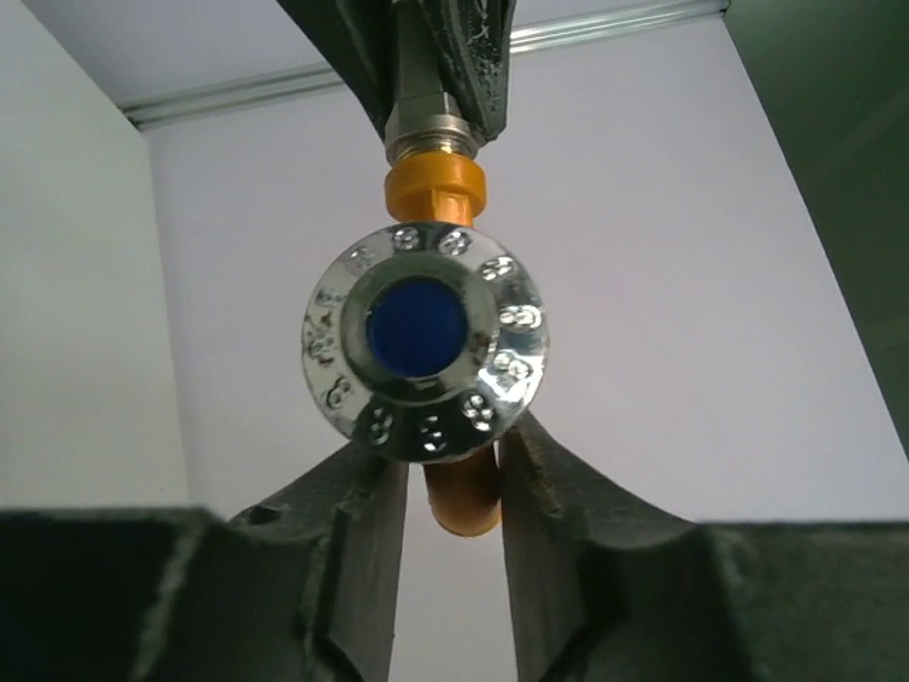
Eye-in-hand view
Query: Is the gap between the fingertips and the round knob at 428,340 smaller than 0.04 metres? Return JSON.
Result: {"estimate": false}
